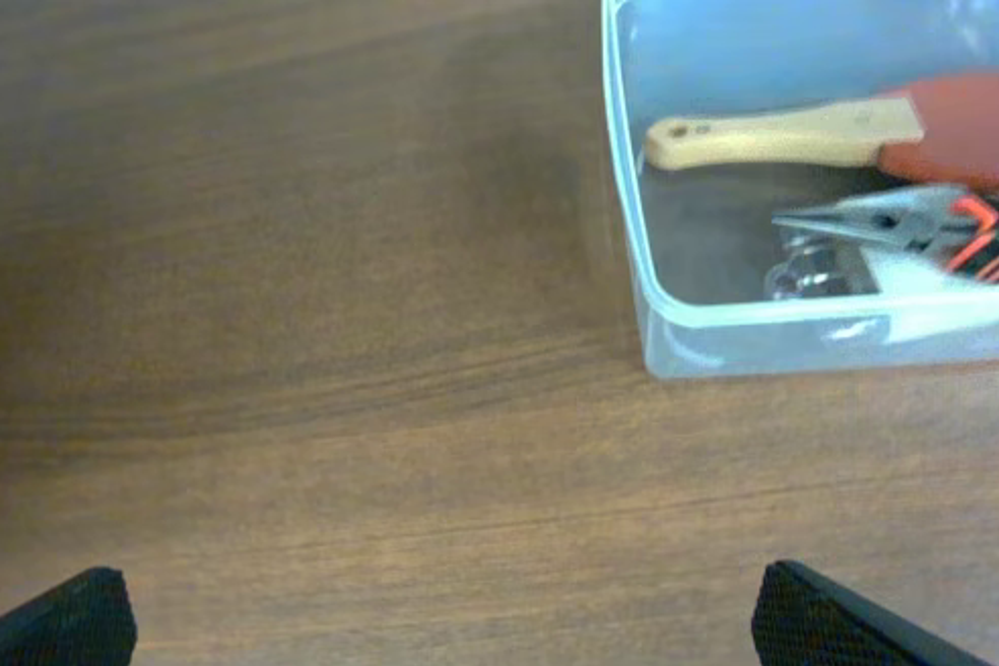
In the eye-in-hand camera, the up/down gap between the gripper's aim and the container at pixel column 715, row 57 is 3 inches up.
To center the wooden handle on the tool axis, the gripper moves 8 inches right and 1 inch up.
Along where the gripper points, the separation between its tips and the wooden handle is 11 inches.
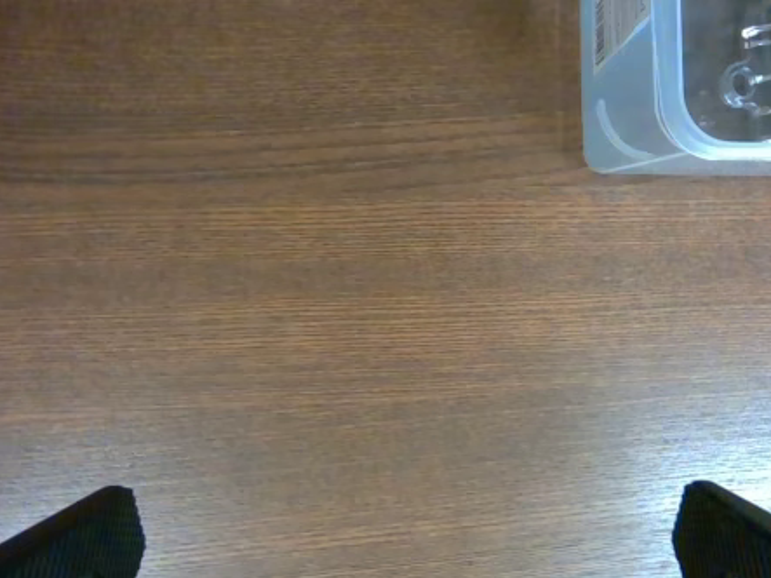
In the eye-in-hand camera, the up/down gap between the gripper's aim and the container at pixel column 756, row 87 is 2 inches up.
Along where the gripper points, the separation between its tips and the container is 9 inches.
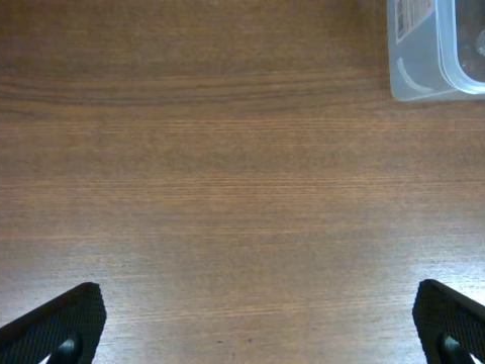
In the eye-in-hand camera, the up/down gap between the gripper's aim and the container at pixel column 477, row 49 is 2 inches up.
Along where the gripper points, the separation between its tips and the container is 9 inches.
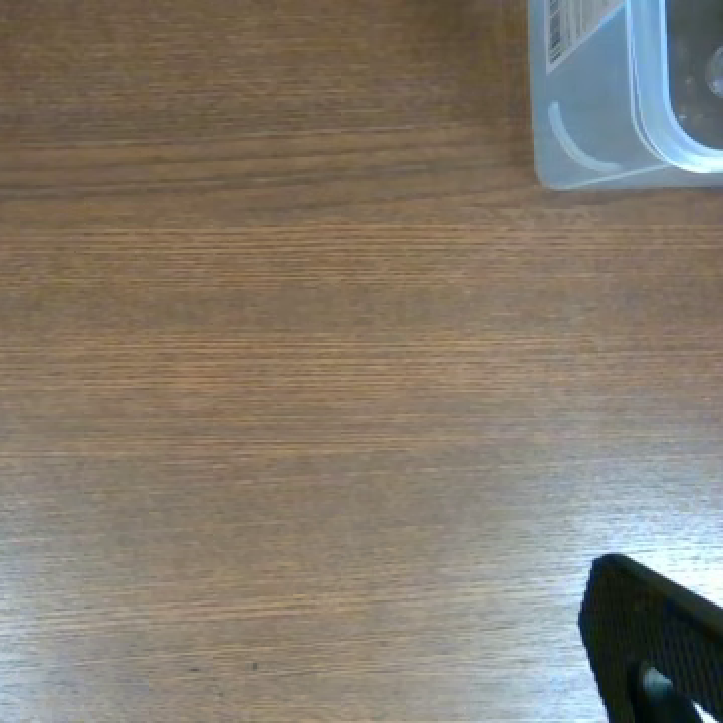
In the eye-in-hand camera, the up/down gap between the gripper's aim and the container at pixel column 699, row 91 is 2 inches up.
Along where the gripper points, the separation between its tips and the container is 9 inches.
